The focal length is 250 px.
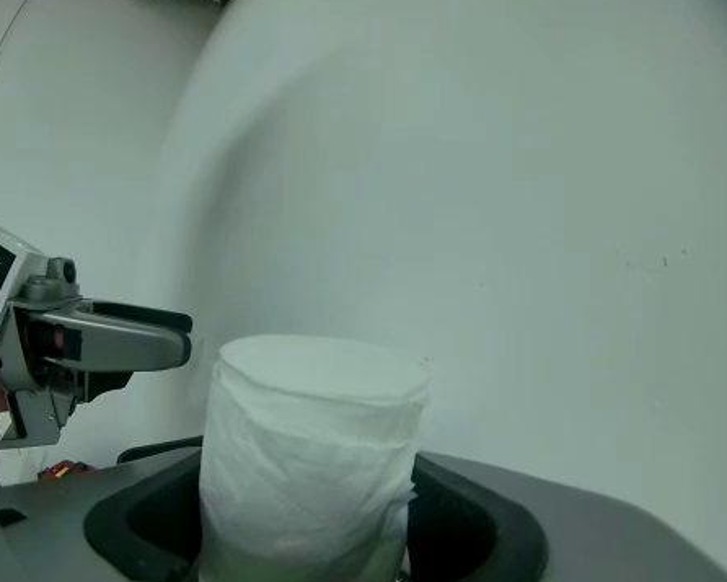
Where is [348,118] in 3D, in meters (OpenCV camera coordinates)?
(-0.006, -0.126, 0.168)

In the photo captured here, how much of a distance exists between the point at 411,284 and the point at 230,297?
0.606ft

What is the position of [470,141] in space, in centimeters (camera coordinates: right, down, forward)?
(5.6, -7.6, 11.9)

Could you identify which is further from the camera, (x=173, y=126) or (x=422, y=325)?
(x=173, y=126)

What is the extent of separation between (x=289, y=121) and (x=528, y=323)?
0.246 m

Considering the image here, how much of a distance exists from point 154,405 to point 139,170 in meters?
0.880

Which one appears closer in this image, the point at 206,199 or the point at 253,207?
the point at 253,207

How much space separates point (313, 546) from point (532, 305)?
114 mm

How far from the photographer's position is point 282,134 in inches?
8.36

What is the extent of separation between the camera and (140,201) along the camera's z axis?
66.8 cm

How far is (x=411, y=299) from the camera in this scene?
0.125m

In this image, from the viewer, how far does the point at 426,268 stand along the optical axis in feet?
0.405

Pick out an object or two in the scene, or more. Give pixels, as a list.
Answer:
- toilet paper roll (307, 405)

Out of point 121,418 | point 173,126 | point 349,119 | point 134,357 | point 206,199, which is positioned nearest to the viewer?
point 134,357

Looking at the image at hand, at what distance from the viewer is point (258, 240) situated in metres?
0.208

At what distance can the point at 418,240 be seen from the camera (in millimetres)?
128

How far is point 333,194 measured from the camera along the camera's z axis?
0.164 m

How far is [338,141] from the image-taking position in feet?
0.555
